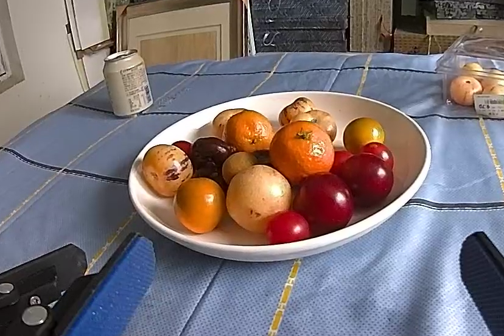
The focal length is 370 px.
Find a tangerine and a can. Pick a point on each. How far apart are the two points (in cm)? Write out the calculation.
Tangerine: pixel (303, 150), depth ≈ 25.7 cm
Can: pixel (123, 70), depth ≈ 47.9 cm
Difference across the image ≈ 27.4 cm
Depth difference = 47.9 - 25.7 = 22.2 cm
Total distance = sqrt(difference across the image^2 + depth difference^2) = sqrt(27.4^2 + 22.2^2) = 35.3 cm
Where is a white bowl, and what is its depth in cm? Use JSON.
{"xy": [404, 136], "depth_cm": 33.2}
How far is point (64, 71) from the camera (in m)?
1.33
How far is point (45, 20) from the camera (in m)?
1.20
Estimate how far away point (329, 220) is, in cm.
23.8
